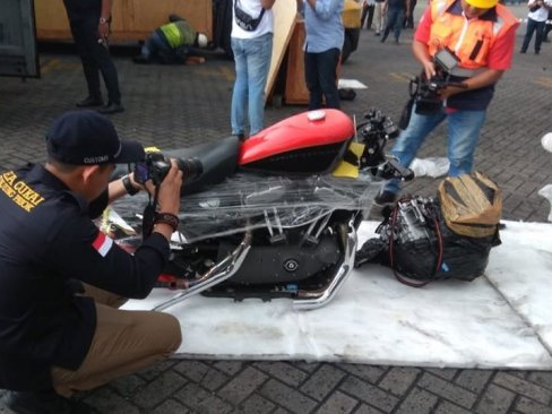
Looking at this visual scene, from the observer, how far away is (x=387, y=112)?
7.92 metres

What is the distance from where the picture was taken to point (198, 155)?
9.46ft

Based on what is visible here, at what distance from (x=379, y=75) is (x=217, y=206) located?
27.6 feet

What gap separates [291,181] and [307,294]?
2.16ft

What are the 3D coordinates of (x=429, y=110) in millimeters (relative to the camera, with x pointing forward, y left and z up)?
(4049, -1066, 674)

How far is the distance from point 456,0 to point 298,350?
2.50 metres

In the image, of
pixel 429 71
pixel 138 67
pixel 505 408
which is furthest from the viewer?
pixel 138 67

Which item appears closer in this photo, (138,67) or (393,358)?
(393,358)

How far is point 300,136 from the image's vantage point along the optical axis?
2893 millimetres

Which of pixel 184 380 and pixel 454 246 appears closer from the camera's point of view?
pixel 184 380

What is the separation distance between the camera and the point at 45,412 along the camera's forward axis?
2223mm

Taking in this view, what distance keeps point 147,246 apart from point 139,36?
932 cm

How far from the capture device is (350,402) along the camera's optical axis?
259cm

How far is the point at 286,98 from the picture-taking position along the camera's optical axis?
25.5 feet

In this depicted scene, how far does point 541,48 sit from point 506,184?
491 inches

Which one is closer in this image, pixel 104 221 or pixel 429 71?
pixel 104 221

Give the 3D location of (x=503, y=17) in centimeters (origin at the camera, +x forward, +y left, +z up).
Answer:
(369, -144, 119)

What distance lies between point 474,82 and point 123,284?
110 inches

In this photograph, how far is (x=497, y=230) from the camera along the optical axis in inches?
135

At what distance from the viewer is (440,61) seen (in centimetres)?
380

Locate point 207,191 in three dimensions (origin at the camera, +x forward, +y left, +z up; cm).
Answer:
(289, 35, 8)

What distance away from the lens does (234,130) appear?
555 cm

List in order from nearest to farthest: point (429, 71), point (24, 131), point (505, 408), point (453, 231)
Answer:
1. point (505, 408)
2. point (453, 231)
3. point (429, 71)
4. point (24, 131)
